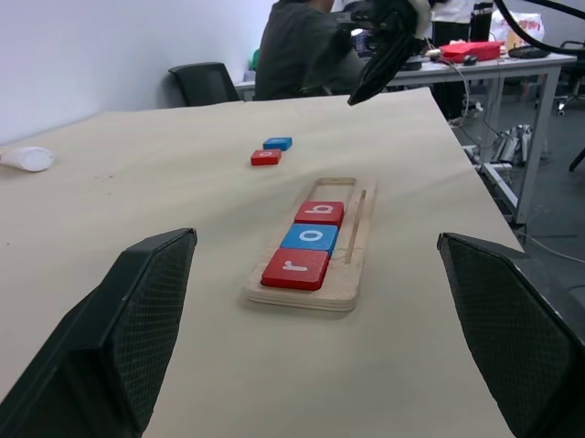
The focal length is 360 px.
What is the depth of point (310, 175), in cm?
37.1
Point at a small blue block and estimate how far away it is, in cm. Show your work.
Location: (281, 143)
Endpoints: (263, 143), (292, 143)
Apparent size = 292 − 263 = 29 px
Physical size ≈ 3.7 cm
Distance from the camera = focal length × physical size / apparent size = 360 × 3.7 / 29 = 45.9 cm
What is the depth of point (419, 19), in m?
0.321
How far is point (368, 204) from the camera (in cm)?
28.6
